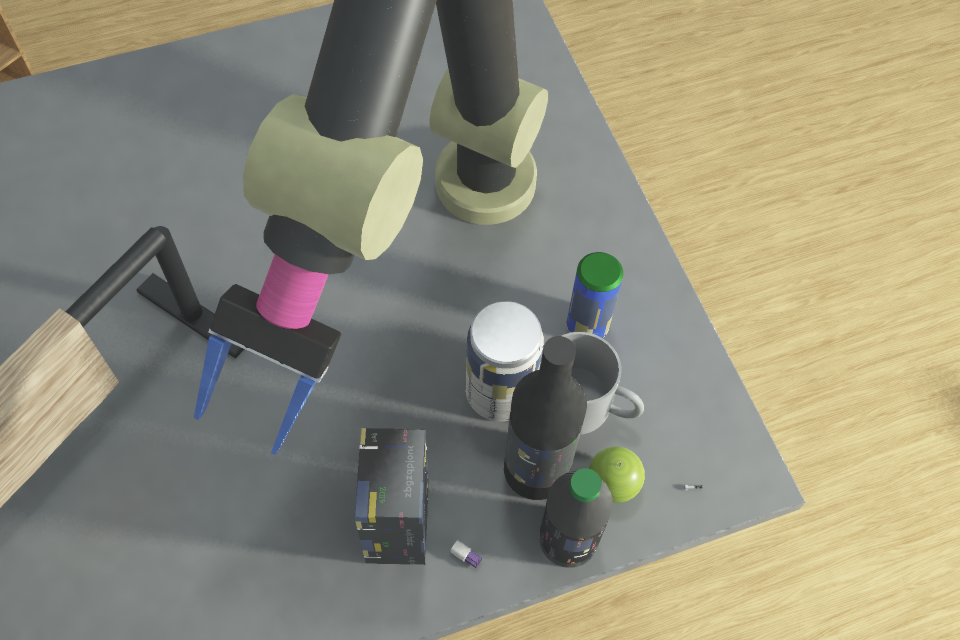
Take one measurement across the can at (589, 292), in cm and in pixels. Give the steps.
Physical span ≈ 5.0 cm
Edges: (573, 289), (616, 298)
Apparent span = √((616 − 573)² + (298 − 289)²) = 44 px
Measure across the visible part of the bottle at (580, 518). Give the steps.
Physical span ≈ 6.3 cm
Edges: (544, 510), (605, 525)
Apparent span = √((605 − 544)² + (525 − 510)²) = 63 px
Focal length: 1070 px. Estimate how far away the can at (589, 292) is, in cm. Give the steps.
Distance from the camera = focal length × physical span ÷ apparent span = 1070 × 5.0 ÷ 44 = 121.6 cm
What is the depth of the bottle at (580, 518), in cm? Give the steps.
Distance from the camera = focal length × physical span ÷ apparent span = 1070 × 6.3 ÷ 63 = 107.0 cm
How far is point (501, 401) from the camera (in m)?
1.21
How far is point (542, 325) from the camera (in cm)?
133.3
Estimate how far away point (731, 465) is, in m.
1.25
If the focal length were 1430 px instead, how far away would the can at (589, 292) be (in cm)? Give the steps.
Distance from the camera = focal length × physical span ÷ apparent span = 1430 × 5.0 ÷ 44 = 162.5 cm
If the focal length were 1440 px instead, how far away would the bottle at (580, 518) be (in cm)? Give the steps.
Distance from the camera = focal length × physical span ÷ apparent span = 1440 × 6.3 ÷ 63 = 144.0 cm
